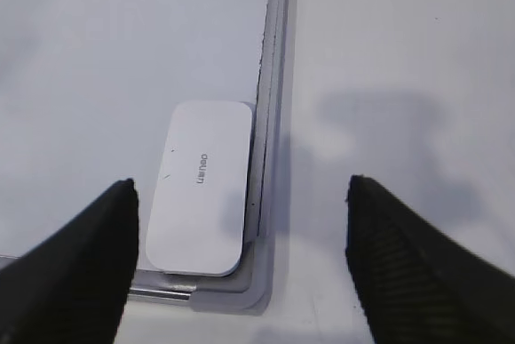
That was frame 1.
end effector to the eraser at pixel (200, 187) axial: 14.6 cm
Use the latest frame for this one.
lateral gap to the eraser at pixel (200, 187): 2.4 cm left
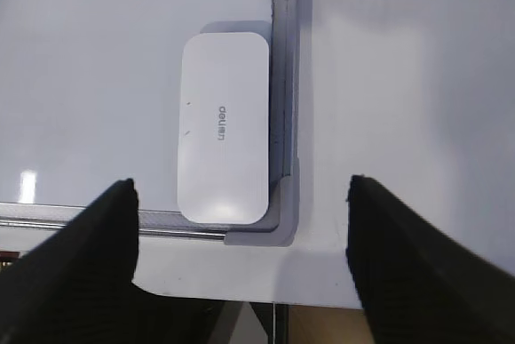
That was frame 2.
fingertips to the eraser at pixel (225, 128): 17.1 cm
